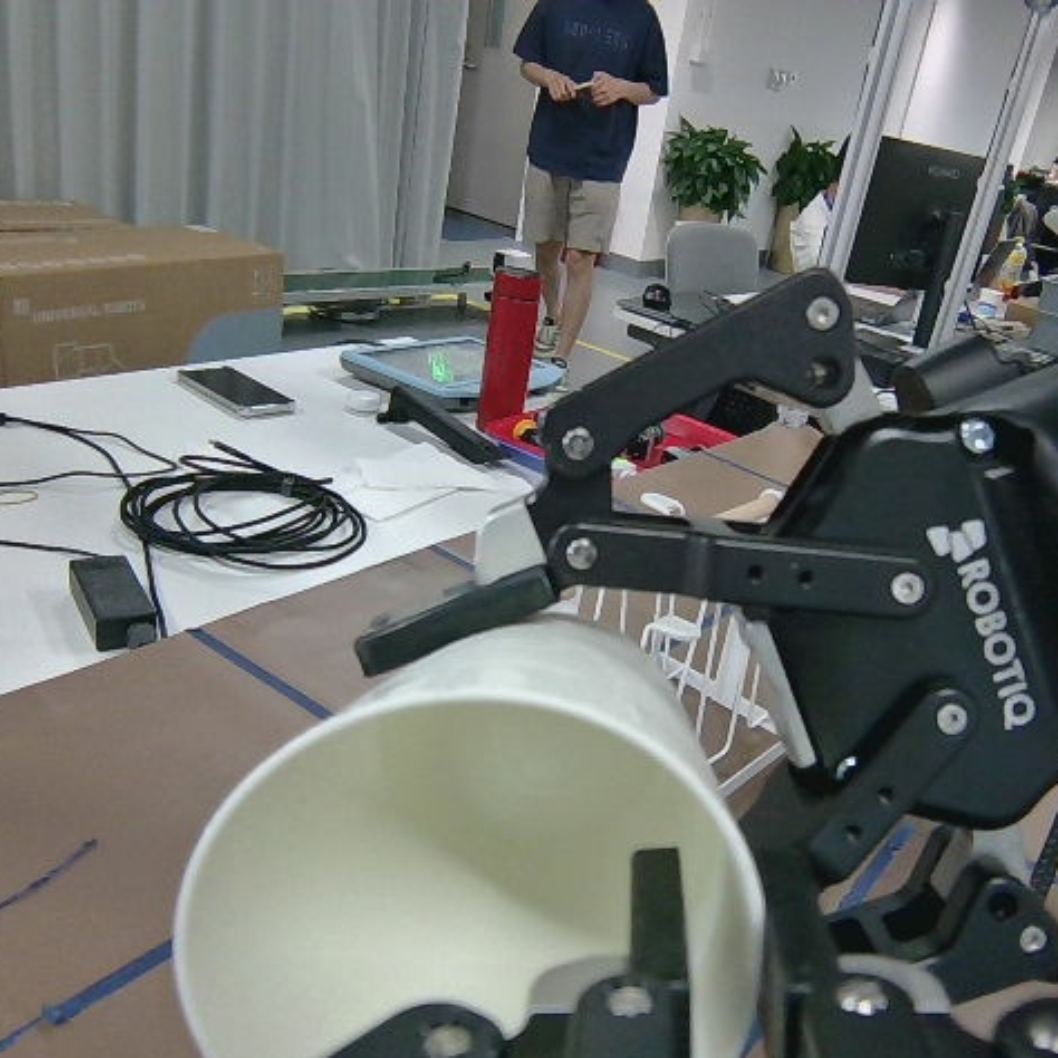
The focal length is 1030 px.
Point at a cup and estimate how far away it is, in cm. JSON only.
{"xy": [425, 849], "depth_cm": 20.9}
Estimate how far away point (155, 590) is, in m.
0.909
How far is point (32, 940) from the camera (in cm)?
48.7
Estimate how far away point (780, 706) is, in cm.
18.9
